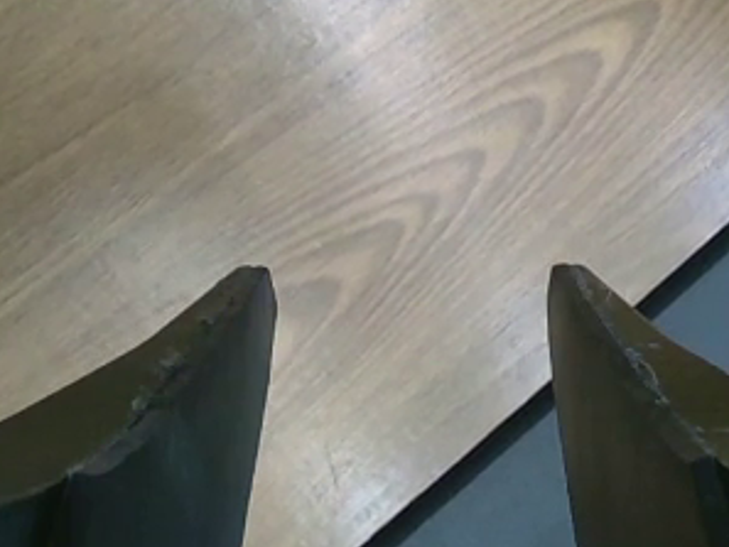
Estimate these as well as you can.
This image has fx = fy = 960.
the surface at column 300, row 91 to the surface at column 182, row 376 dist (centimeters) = 12
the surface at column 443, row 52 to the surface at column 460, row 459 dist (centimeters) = 11
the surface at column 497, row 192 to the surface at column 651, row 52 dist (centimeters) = 6
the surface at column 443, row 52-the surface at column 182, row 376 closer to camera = surface at column 182, row 376
